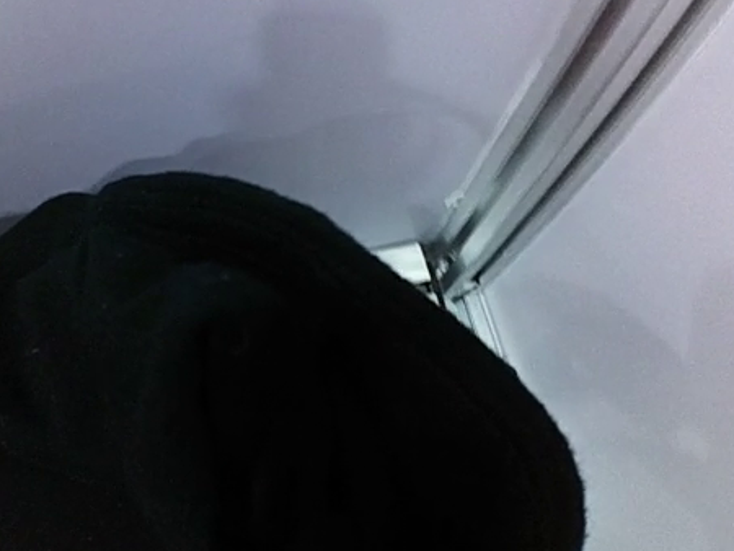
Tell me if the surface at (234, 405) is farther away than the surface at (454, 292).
no
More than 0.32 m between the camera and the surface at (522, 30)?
no
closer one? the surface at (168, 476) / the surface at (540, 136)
surface at (168, 476)
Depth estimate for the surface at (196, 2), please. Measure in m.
0.118
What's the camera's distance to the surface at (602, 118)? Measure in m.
0.181
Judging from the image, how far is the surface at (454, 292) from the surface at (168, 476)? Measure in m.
0.229
